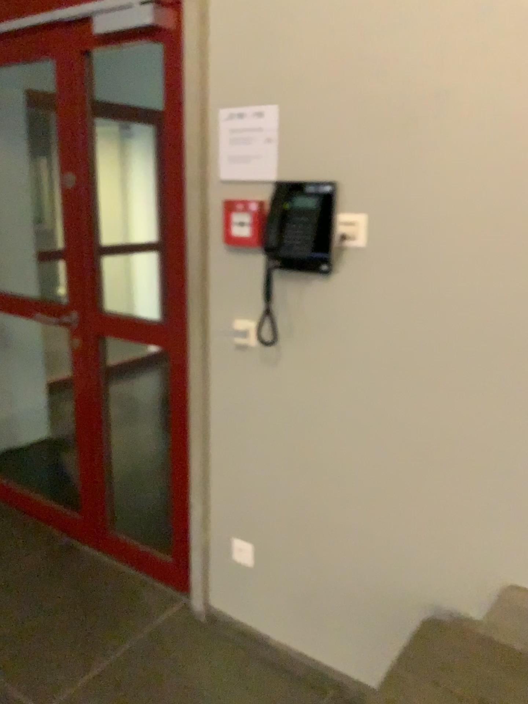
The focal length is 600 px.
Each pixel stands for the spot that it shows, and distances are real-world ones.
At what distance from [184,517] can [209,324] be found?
75 centimetres

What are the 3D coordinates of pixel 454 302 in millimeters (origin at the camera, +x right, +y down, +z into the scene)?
(483, -106, 1512)

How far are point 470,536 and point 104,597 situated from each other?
4.88 ft

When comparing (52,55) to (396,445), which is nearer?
(396,445)

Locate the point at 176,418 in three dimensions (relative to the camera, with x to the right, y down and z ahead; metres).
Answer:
(-0.31, 0.26, 2.14)

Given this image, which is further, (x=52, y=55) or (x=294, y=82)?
(x=52, y=55)

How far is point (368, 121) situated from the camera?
5.06 feet

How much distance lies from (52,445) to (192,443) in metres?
1.88

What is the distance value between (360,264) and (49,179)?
2.48m

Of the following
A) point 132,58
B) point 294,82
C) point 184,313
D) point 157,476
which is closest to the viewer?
point 294,82

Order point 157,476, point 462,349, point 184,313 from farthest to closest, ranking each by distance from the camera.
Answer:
point 157,476 > point 184,313 > point 462,349

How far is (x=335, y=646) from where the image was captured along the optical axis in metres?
1.96

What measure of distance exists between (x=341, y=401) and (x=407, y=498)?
33 centimetres

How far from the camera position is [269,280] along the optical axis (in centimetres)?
182

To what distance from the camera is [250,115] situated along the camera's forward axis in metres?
1.74

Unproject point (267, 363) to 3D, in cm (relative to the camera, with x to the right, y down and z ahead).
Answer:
(1, 6, 189)

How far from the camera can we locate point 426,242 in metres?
1.52

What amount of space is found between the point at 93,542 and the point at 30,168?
2.11 metres

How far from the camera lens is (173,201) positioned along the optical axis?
6.35ft

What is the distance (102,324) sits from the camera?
234 centimetres

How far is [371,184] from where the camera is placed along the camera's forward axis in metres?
1.58

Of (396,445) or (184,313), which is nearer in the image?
(396,445)

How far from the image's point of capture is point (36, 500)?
3.00 metres
